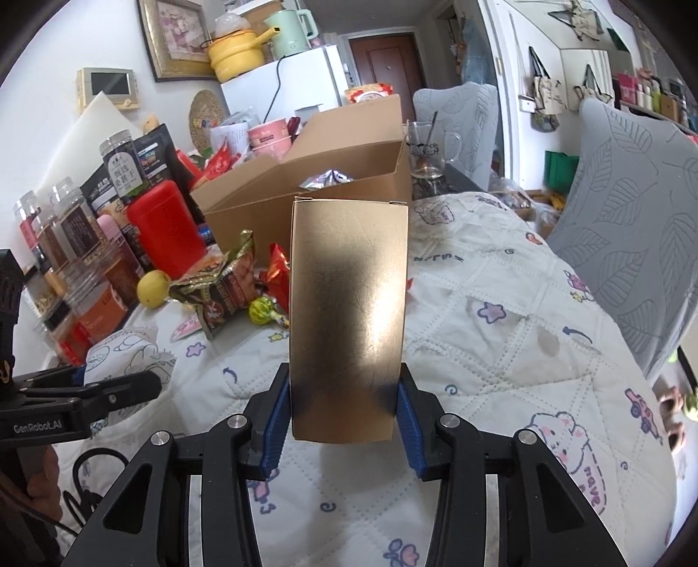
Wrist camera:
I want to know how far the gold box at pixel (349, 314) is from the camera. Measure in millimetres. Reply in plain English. Relative to the camera, the gold box at pixel (349, 314) sits at a depth of 98 millimetres.
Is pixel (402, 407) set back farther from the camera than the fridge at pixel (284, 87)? no
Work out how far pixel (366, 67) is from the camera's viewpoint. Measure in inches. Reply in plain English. The distance between the lens and pixel (366, 67) is 104.0 inches.
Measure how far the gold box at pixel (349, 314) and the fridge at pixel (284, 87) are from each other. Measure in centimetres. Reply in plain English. The Euclidean distance from the gold box at pixel (349, 314) to the fridge at pixel (284, 87) measures 112.1 centimetres.
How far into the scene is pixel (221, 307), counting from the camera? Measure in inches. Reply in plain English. Pixel (221, 307) appears at a camera distance of 8.8 inches.
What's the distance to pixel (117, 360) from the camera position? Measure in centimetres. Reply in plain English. The depth of pixel (117, 360) is 11.8 centimetres.
